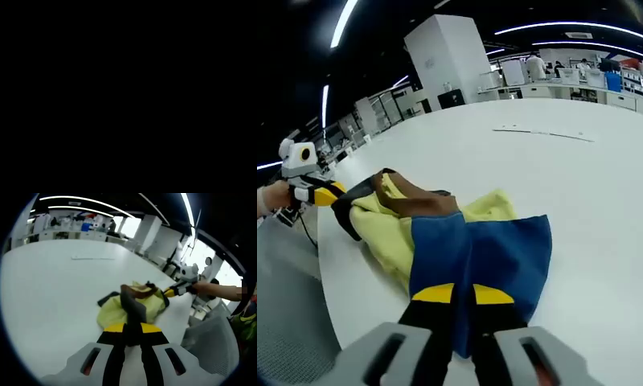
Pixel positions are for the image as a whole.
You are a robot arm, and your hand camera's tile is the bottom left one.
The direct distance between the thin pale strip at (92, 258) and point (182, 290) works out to 0.489m.
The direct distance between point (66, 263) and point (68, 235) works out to 4.729m.
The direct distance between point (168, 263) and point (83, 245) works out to 0.947m.
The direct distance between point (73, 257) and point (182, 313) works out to 0.637m.
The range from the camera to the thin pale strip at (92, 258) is 0.438m.
